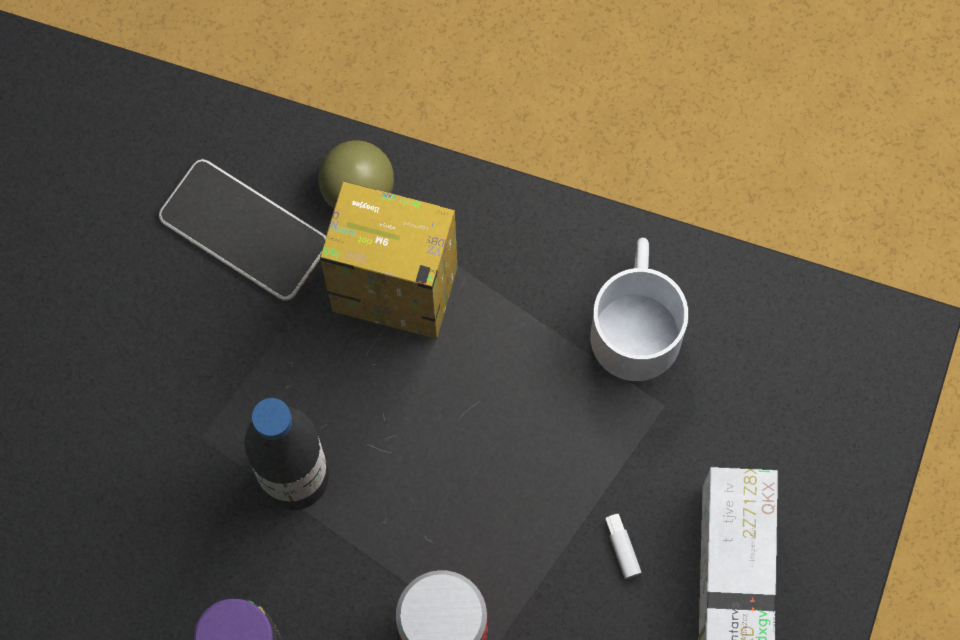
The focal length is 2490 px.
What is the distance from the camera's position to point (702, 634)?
2.083 m

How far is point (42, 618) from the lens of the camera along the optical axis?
213.2 centimetres

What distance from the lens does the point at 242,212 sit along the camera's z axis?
2.217m

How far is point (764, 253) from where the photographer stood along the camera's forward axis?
2.213m

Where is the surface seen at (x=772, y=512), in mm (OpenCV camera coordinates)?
(243, 160, 2066)

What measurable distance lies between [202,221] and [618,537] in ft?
1.523

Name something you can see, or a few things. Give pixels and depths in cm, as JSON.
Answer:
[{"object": "mug", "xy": [638, 321], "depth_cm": 219.2}, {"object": "box", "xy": [390, 259], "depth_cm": 203.7}]

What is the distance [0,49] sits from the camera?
2.268 metres

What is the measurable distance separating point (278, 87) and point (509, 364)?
1.163 meters

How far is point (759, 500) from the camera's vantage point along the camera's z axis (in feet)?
6.788

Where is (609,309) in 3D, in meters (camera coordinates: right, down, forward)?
(0.114, -0.009, 2.195)

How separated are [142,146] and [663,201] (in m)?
1.114

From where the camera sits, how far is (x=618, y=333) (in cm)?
219.0

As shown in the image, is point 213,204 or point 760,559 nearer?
point 760,559

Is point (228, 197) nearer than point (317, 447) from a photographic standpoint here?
No

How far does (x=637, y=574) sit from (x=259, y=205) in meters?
0.469

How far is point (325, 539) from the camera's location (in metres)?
2.148

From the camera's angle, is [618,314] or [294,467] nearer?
[294,467]
